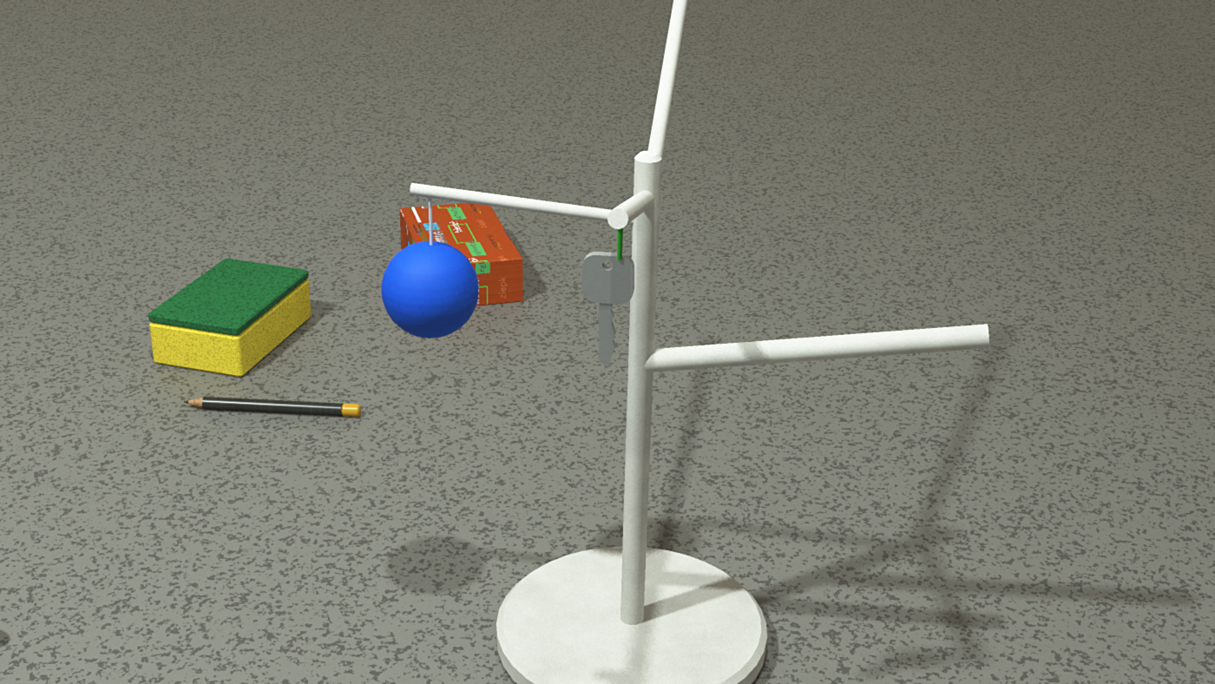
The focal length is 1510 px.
**Which sits in front relative to the camera, the ball @ (430, 289) or the pen @ (277, 406)?**
the ball

**Depth reading at the sponge @ (230, 317)? I need it in cm.**
97.2 cm

**is point (846, 161) nearer to camera compared to point (269, 332)
(yes/no)**
no

**Does the key @ (607, 292) lie beyond 87 cm of the camera? (yes/no)**
no

**Please estimate how far point (542, 567) lies from the key @ (607, 292). I need it in cm.**
24.5 cm

**Does point (711, 638) or point (217, 139) sit farther from the camera?**
point (217, 139)

**Say which is more distant from the camera: point (336, 135) or point (338, 628).**
point (336, 135)

**Range to point (542, 567)? I need it in cm.**
76.4 cm

